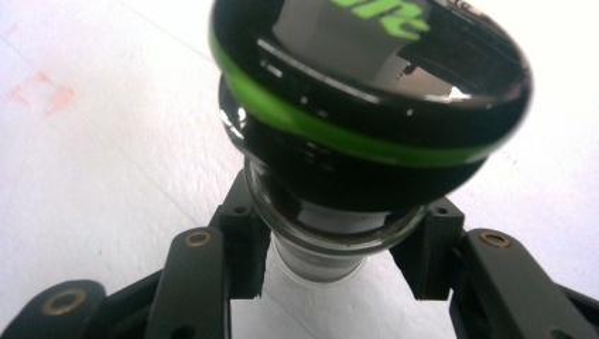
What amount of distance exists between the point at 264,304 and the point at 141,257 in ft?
0.232

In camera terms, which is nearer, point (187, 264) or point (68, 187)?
point (187, 264)

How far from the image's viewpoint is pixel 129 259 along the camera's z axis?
162 millimetres

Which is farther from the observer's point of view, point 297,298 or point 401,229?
point 297,298

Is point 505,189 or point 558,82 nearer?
point 505,189

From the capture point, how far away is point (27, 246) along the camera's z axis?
16.8 centimetres

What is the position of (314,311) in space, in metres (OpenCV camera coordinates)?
(0.007, 0.068, 0.147)

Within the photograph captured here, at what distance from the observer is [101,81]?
22.8 cm

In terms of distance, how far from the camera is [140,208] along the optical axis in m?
0.176

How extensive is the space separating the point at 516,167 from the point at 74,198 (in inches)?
10.33

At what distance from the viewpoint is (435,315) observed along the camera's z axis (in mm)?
144

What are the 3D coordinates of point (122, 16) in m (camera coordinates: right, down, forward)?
(-0.154, -0.133, 0.265)

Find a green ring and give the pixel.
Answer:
(351, 143)

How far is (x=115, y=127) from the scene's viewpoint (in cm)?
20.6

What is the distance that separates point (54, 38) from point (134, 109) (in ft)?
0.391

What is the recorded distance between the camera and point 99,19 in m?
0.264

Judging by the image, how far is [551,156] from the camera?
0.183 m

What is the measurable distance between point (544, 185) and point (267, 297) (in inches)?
6.53
